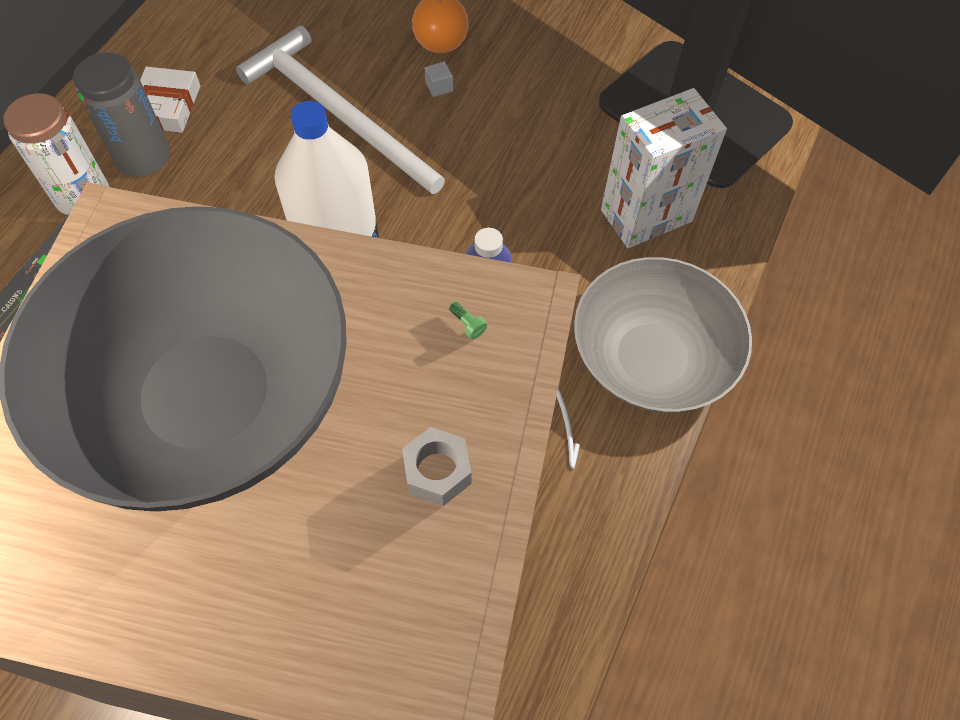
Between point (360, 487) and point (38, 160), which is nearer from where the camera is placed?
point (360, 487)

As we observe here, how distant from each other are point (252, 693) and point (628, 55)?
1.019 m

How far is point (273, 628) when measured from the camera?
501 mm

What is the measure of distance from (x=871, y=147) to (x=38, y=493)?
0.916 m

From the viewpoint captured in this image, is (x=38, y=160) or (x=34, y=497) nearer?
(x=34, y=497)

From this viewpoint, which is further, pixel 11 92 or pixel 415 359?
pixel 11 92

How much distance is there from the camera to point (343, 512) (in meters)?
0.533

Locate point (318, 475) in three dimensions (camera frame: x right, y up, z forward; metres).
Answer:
(-0.100, -0.071, 0.544)

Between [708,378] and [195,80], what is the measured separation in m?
0.771

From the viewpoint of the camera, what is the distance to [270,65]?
3.919ft

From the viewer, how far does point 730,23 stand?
1.002 metres

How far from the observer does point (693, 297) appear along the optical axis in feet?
3.324

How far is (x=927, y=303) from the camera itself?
1.853 metres

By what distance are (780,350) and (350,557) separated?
1.457 m

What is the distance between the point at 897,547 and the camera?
1.609 m

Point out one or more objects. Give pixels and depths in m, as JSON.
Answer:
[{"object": "jar", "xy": [121, 113], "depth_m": 1.021}, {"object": "bolt", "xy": [469, 321], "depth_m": 0.583}]

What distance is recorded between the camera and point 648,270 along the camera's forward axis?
1011mm

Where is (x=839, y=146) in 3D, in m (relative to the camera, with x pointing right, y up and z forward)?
(0.836, 0.496, 2.050)
